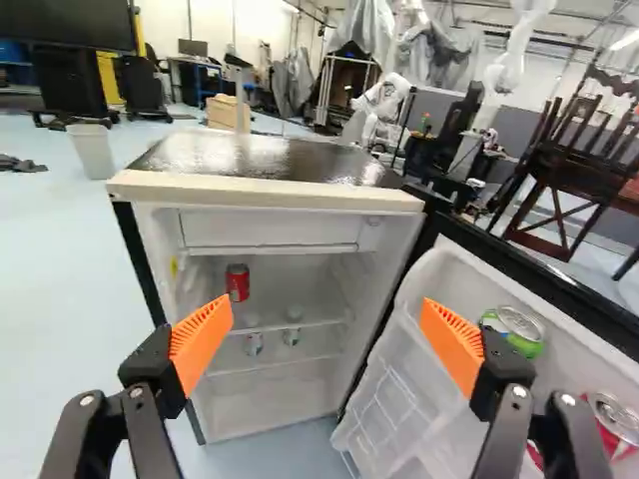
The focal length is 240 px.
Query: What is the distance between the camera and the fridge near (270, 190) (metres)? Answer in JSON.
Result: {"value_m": 0.324}
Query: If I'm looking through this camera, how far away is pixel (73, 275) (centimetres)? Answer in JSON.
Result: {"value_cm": 110.6}
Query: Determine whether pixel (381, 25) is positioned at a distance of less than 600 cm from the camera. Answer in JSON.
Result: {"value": true}
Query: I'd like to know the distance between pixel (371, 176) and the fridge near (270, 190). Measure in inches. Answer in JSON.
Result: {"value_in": 9.0}
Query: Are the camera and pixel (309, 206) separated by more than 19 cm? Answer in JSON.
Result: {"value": true}
